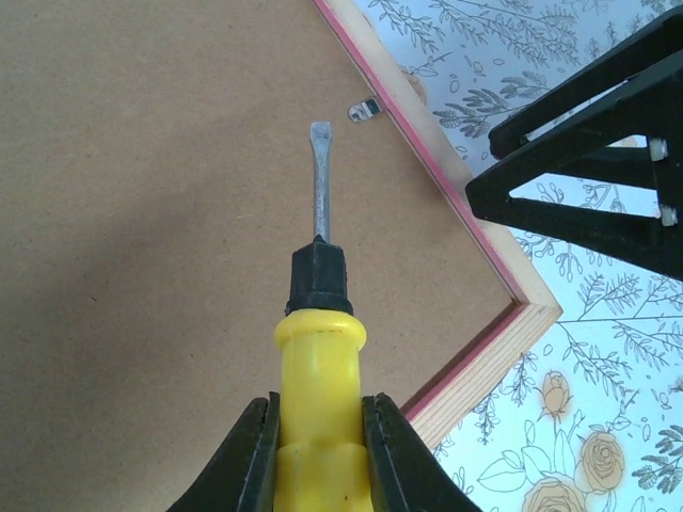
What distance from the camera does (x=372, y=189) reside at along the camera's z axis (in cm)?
20.0

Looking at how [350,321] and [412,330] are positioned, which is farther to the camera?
[412,330]

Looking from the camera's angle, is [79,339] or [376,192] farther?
[376,192]

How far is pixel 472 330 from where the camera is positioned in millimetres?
206

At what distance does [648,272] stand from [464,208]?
0.433 ft

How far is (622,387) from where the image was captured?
244mm

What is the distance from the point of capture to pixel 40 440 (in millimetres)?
132

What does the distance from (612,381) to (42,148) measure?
275mm

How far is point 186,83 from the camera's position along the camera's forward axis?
0.579ft

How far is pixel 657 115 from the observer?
0.418 feet

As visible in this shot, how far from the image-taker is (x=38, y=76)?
0.509 ft

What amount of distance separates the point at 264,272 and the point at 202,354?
37mm

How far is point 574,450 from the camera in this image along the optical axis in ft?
0.732

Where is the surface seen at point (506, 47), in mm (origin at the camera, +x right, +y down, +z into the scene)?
(95, -120, 271)

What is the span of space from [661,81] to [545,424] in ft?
0.517

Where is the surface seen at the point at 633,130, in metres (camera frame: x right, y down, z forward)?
(0.081, -0.035, 0.133)

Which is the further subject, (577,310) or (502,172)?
(577,310)
